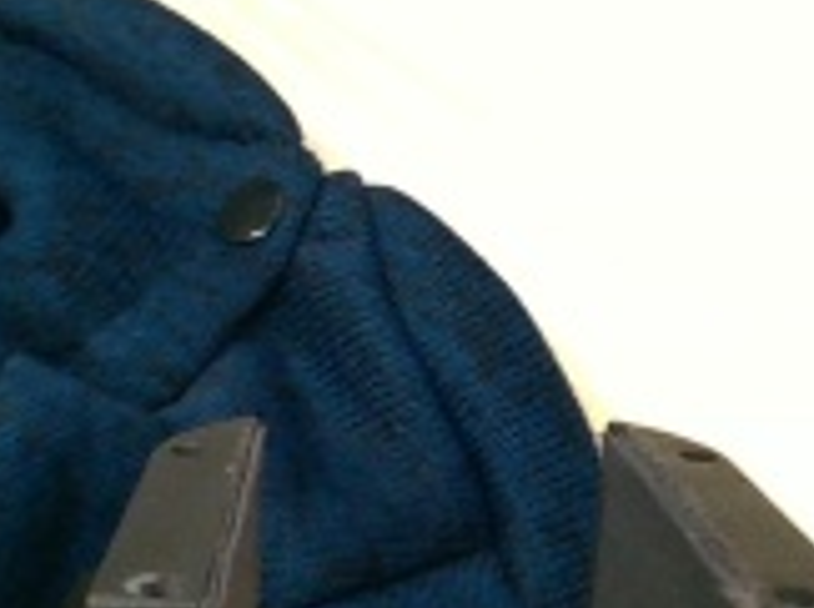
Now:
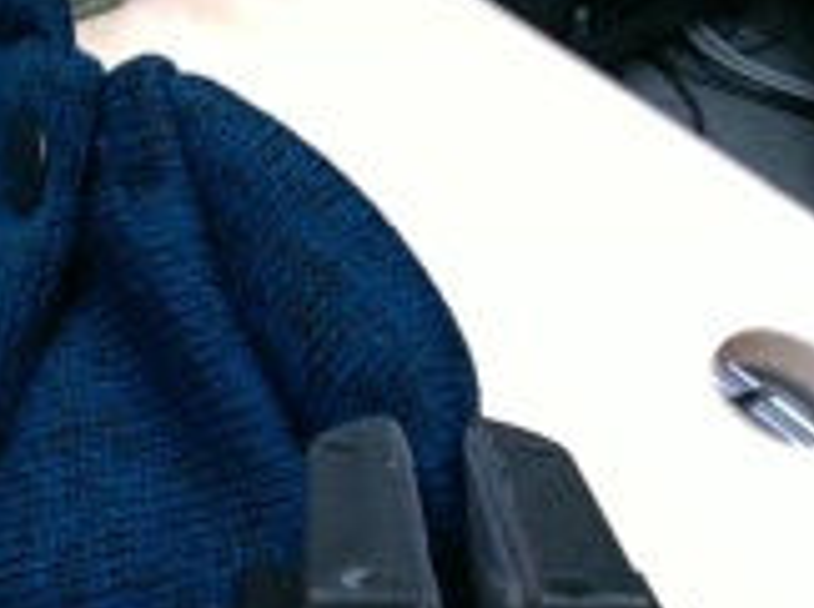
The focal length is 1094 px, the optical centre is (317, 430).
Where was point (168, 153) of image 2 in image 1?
moved
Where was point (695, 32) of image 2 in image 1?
out of view
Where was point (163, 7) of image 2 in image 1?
out of view
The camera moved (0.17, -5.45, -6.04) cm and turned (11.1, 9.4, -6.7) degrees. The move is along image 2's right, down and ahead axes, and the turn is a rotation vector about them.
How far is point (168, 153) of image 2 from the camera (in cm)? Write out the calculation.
In image 1: it moved, so can't triangulate
Estimated depth ≈ 10.5 cm
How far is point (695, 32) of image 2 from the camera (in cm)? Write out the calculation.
In image 1: out of view, so can't triangulate
Estimated depth ≈ 181.0 cm
